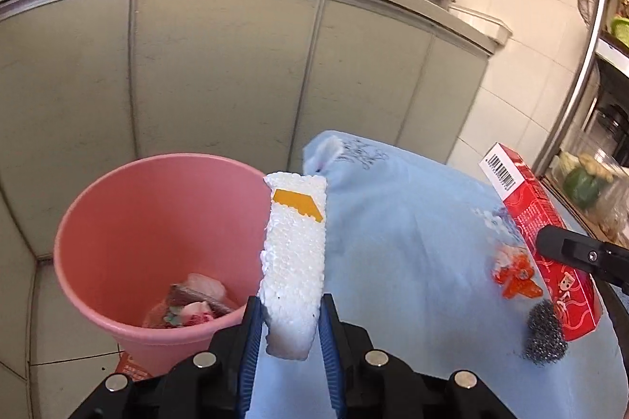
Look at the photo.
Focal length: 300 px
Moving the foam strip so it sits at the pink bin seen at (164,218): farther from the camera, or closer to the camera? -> Farther
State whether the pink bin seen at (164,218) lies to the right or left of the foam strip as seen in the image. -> Left
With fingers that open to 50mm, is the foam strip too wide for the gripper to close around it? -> Nope
